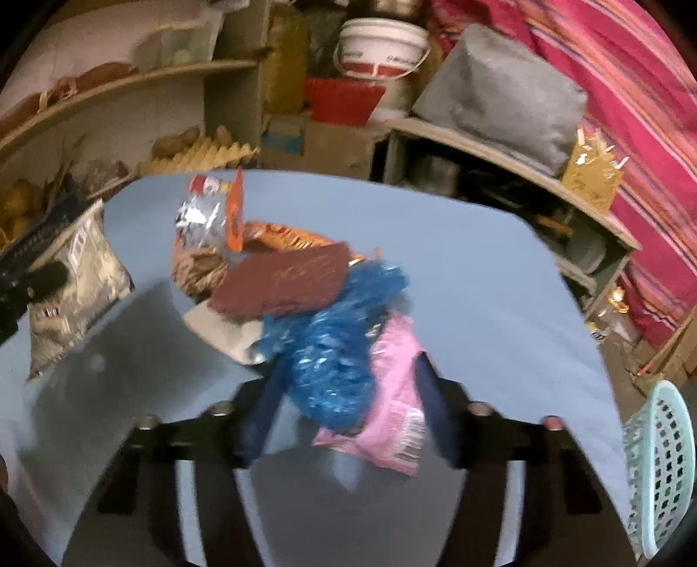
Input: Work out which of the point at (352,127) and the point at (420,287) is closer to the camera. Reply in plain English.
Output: Of the point at (352,127) and the point at (420,287), nearest the camera position is the point at (420,287).
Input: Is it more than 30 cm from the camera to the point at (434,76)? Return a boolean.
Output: true
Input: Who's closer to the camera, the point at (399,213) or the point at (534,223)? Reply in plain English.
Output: In the depth comparison of the point at (399,213) and the point at (534,223), the closer one is the point at (399,213).
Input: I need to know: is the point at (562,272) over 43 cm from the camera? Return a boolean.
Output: true
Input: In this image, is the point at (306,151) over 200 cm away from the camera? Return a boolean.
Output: false
